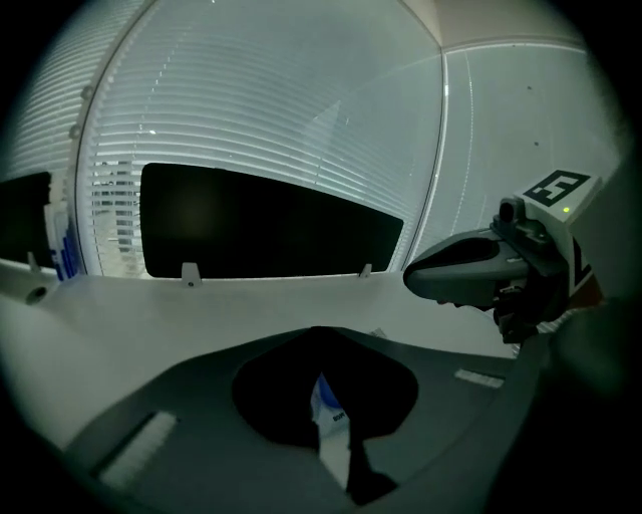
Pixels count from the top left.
Input: As seen in the photo, which lies farther from the camera: the black screen panel located at (261, 236) or pixel (382, 197)?
Output: Pixel (382, 197).
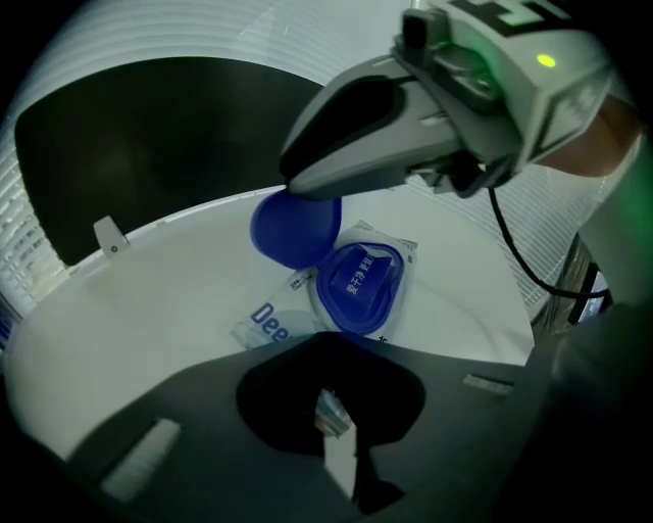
Input: As seen in the photo, which lies farther from the camera: the round blue lid located at (295, 227) or pixel (219, 211)?
Output: Pixel (219, 211).
